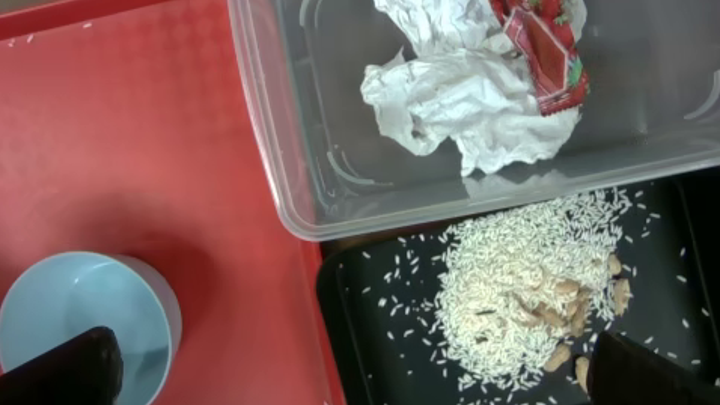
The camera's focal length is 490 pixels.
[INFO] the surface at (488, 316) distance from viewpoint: 35.0 cm
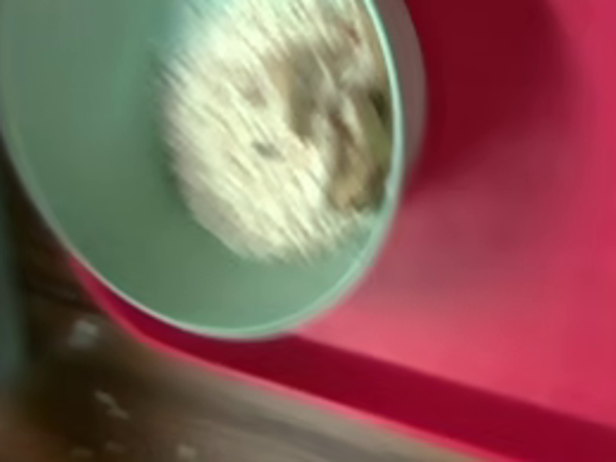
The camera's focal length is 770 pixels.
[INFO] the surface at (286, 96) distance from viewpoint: 21.3 cm
